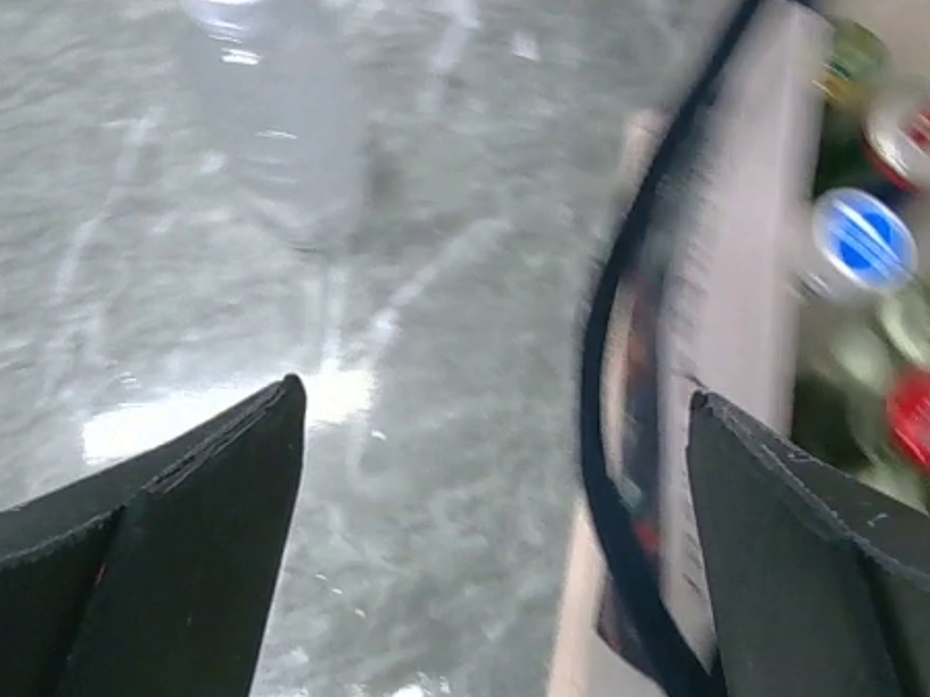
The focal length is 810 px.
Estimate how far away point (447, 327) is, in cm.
44.7
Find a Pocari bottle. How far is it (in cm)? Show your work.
Pixel: (267, 71)
Edges: (198, 111), (341, 52)
Apparent span = √((341 - 198)² + (111 - 52)²) = 155 px
Actual span ≈ 5.9 cm
Depth = focal length · actual span / apparent span = 810 · 5.9 / 155 = 30.8 cm
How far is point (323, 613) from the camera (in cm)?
40.6
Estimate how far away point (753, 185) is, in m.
0.222
